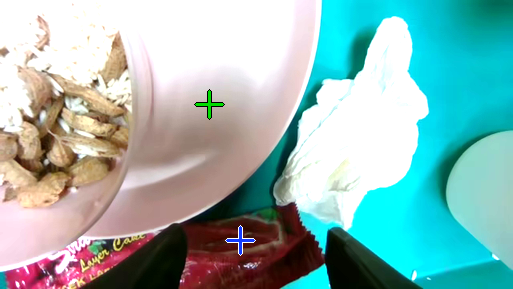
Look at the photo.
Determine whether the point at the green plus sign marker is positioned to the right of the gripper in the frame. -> No
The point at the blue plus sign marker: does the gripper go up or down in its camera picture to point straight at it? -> Down
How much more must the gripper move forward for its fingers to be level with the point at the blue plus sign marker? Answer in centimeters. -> 1.1 centimeters
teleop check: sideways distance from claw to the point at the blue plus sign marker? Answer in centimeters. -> Left by 0.6 centimeters
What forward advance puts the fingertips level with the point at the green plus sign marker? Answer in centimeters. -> 4.5 centimeters
